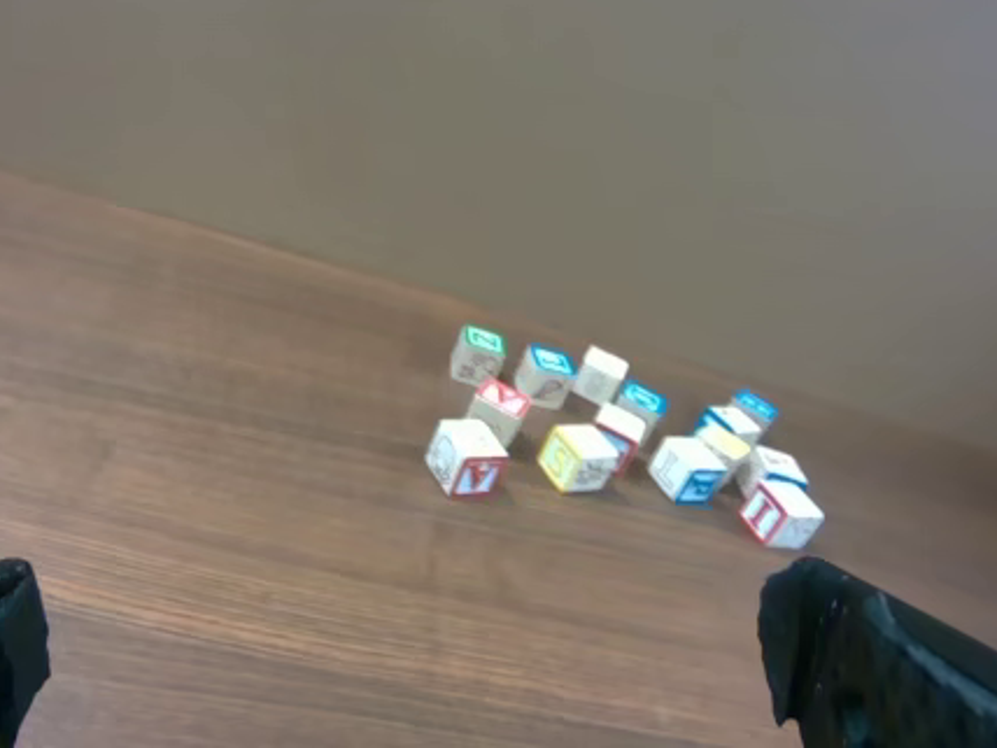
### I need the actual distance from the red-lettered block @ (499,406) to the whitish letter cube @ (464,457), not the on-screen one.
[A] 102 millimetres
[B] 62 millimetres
[B] 62 millimetres

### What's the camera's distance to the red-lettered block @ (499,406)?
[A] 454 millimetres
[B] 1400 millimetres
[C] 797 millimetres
[A] 454 millimetres

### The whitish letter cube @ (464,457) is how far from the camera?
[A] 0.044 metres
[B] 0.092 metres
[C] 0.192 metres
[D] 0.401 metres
[D] 0.401 metres

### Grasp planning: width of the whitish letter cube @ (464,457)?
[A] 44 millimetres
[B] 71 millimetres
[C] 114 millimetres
[A] 44 millimetres

